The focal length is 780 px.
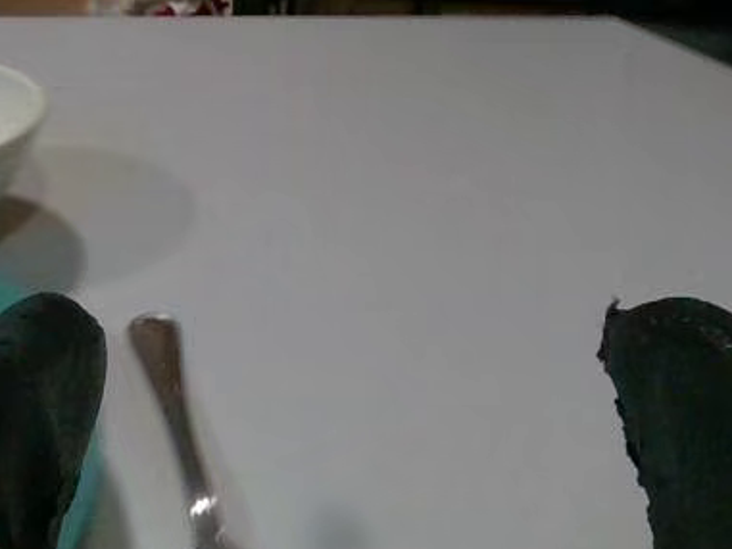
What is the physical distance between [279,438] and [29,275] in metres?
0.142

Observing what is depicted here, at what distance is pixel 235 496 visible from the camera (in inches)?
9.33

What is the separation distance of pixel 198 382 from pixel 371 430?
64 mm

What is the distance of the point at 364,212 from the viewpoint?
0.407 m

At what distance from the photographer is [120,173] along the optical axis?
0.415m

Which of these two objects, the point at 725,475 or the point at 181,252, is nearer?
the point at 725,475

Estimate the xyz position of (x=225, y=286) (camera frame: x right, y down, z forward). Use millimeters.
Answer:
(-61, 5, 333)

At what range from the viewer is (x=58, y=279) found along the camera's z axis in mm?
323

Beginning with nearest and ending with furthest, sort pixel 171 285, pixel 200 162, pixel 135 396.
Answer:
pixel 135 396 < pixel 171 285 < pixel 200 162

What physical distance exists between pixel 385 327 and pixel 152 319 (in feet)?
0.308

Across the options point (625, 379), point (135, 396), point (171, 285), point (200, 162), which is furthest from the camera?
point (200, 162)

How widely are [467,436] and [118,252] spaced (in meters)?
0.178

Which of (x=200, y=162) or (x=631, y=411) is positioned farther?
(x=200, y=162)

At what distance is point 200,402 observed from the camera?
269 millimetres

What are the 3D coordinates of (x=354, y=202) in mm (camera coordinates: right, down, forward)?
(-7, -38, 417)

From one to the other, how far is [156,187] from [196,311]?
0.119 metres

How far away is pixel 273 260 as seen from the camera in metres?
0.356

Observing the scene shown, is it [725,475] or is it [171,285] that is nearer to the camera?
[725,475]

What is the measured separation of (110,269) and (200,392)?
0.092 meters

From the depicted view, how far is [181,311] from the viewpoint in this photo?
313 millimetres

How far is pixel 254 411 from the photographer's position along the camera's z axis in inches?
10.59

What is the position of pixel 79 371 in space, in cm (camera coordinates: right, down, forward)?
(-3.4, 1.2, 9.1)

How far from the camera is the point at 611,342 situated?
4.14 inches
